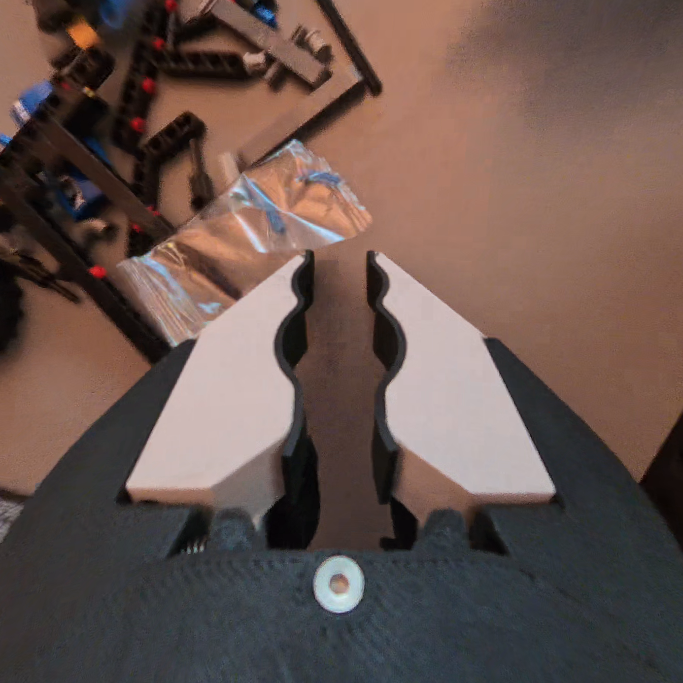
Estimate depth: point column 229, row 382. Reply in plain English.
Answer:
From where the picture was taken, point column 229, row 382 is about 8.4cm away.
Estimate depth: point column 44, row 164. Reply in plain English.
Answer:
From where the picture was taken, point column 44, row 164 is about 15.6cm away.
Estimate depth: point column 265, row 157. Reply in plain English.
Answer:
From where the picture was taken, point column 265, row 157 is about 14.9cm away.
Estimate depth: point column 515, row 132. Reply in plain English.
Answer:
From where the picture was taken, point column 515, row 132 is about 13.6cm away.
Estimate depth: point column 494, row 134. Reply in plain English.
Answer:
From where the picture was taken, point column 494, row 134 is about 13.7cm away.
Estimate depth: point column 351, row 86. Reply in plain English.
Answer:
From where the picture was taken, point column 351, row 86 is about 13.9cm away.
